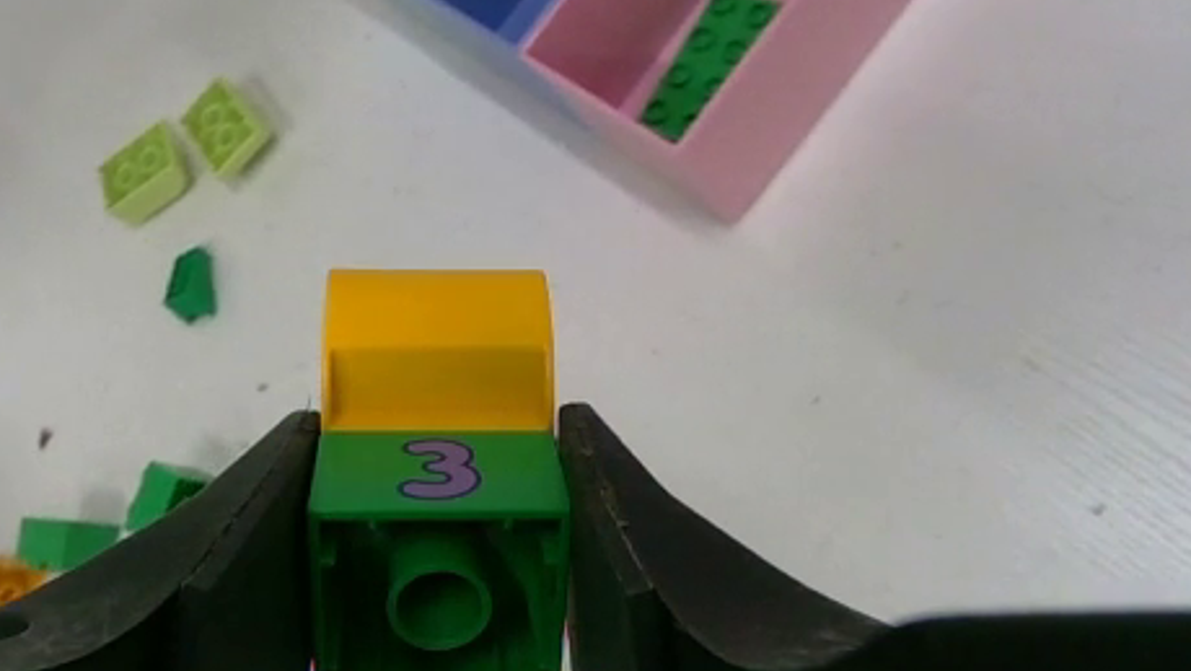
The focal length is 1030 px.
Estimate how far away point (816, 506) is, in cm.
33.7
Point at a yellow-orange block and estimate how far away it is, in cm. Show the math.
Pixel: (428, 348)
Edges: (324, 349), (552, 352)
Apparent span = √((552 - 324)² + (352 - 349)²) = 228 px
Real span ≈ 3.1 cm
Depth = focal length × real span / apparent span = 1030 × 3.1 / 228 = 14.0 cm
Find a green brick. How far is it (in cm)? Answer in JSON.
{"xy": [438, 529], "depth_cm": 12.2}
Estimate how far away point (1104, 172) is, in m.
0.32
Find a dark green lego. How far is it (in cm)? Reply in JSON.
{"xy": [739, 16], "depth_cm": 38.3}
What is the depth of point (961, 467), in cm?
32.0
